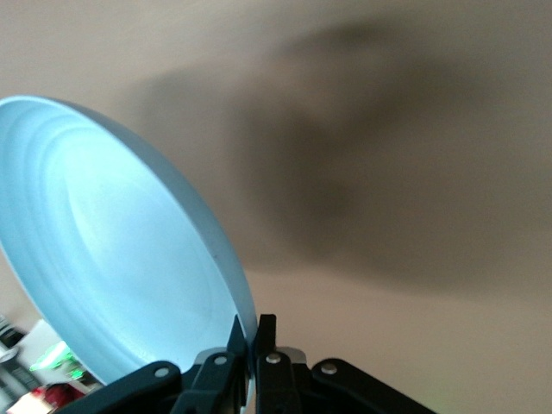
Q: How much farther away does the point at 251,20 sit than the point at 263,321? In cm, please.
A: 5.9 centimetres
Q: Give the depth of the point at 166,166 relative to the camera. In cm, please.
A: 13.2 centimetres
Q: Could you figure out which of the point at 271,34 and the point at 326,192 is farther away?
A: The point at 326,192
